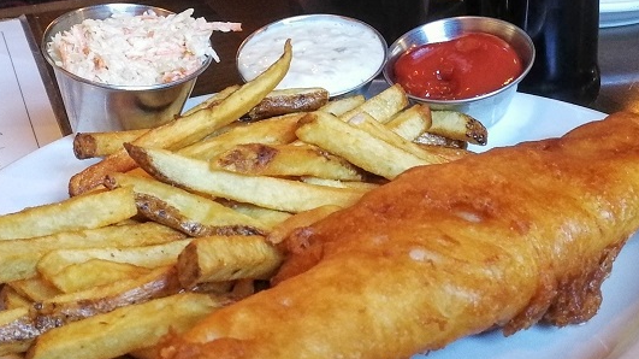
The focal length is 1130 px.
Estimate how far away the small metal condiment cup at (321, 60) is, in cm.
48.4
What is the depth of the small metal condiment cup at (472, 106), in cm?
46.7
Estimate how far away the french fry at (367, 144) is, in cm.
40.5
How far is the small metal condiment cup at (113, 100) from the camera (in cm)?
45.6
